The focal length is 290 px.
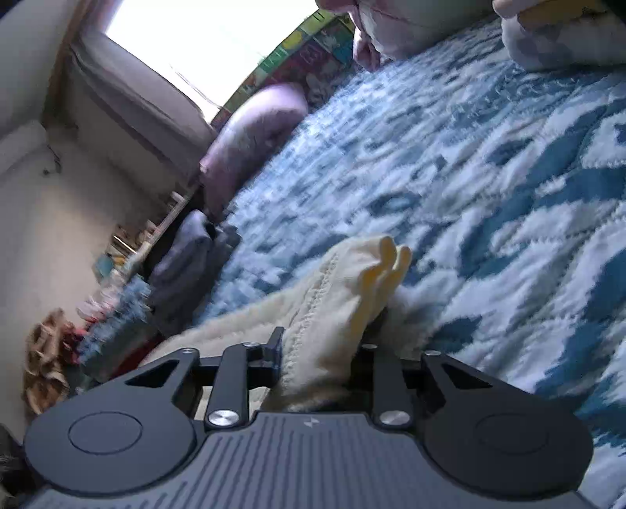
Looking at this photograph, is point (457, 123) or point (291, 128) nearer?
point (457, 123)

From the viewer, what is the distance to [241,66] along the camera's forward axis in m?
1.394

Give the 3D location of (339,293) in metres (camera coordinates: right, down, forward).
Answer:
(0.011, 0.011, 0.108)

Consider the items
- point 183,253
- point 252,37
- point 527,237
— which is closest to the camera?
point 527,237

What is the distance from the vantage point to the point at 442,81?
31.2cm

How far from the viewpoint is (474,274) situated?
0.402 ft

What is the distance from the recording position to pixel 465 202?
157mm

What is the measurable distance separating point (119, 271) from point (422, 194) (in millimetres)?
1783

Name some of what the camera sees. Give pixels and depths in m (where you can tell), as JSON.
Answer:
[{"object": "cream quilted garment", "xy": [332, 302], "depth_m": 0.108}, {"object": "bedspread", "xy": [468, 176], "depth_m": 0.167}, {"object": "lilac pillow", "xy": [254, 133], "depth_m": 1.098}, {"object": "bright window", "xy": [204, 42]}]

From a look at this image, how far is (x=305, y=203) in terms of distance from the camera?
1.254 feet

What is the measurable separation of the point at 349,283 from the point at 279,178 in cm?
61.1

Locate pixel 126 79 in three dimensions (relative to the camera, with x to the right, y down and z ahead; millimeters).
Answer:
(-1229, -1231, 1338)

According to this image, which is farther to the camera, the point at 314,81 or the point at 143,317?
the point at 314,81

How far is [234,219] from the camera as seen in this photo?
0.795 meters

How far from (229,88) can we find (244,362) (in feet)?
6.066

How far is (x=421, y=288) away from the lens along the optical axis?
0.145 m

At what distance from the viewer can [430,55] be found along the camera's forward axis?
1.492 feet

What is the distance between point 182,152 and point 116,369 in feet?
5.238
